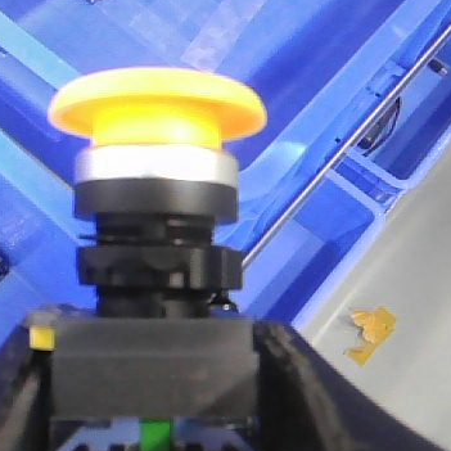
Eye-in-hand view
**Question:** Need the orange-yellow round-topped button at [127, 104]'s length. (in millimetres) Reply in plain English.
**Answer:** The longest measurement of the orange-yellow round-topped button at [127, 104] is around 33 millimetres.

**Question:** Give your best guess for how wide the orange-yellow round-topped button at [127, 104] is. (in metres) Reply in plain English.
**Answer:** The width across the orange-yellow round-topped button at [127, 104] works out to 0.011 metres.

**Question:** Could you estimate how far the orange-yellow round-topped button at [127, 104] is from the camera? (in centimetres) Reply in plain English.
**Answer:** The z-distance from the camera to the orange-yellow round-topped button at [127, 104] is 9.2 centimetres.

